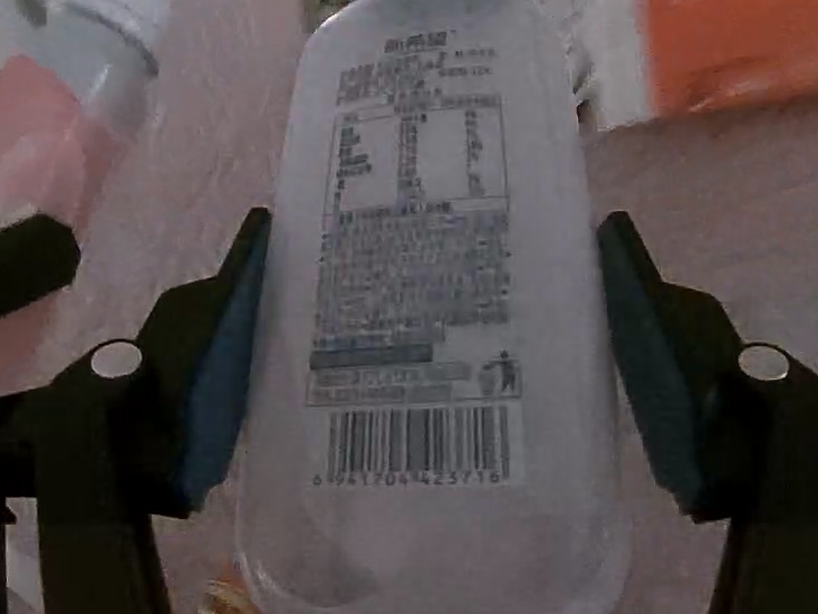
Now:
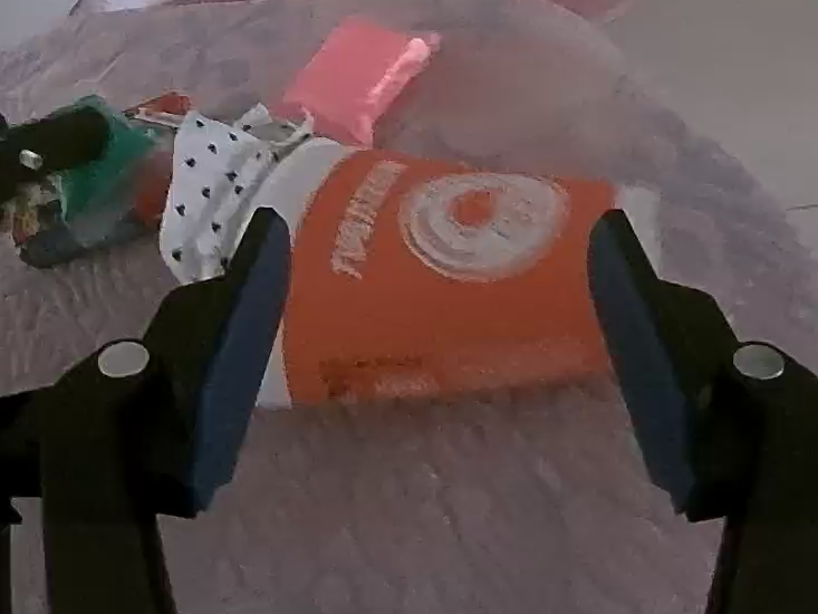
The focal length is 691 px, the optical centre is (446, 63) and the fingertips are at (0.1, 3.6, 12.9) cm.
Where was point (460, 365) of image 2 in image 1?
[796, 60]
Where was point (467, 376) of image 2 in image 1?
[799, 70]
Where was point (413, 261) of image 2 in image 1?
out of view
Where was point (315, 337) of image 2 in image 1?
[678, 53]
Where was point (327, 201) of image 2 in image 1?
out of view
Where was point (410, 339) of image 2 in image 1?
[755, 44]
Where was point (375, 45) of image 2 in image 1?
out of view
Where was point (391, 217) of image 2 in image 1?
out of view
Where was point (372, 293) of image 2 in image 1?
[717, 13]
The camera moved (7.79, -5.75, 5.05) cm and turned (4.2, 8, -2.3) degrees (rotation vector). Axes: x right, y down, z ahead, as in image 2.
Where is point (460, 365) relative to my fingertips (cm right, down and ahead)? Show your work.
In image 1: (796, 60)
Lens distortion: too large to triangulate
Estimated depth ≈ 16.5 cm
Right of the camera ≈ 0.4 cm
Down from the camera ≈ 7.7 cm
Offset = (right, down, depth) - fingertips = (0.4, 7.7, 16.5) - (0.1, 3.6, 12.9) = (0.3, 4.1, 3.6) cm
Between the fingers? no
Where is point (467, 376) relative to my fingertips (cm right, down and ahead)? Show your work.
In image 1: (799, 70)
Lens distortion: too large to triangulate
Estimated depth ≈ 16.6 cm
Right of the camera ≈ 0.5 cm
Down from the camera ≈ 8.1 cm
Offset = (right, down, depth) - fingertips = (0.5, 8.1, 16.6) - (0.1, 3.6, 12.9) = (0.4, 4.5, 3.7) cm
Between the fingers? no
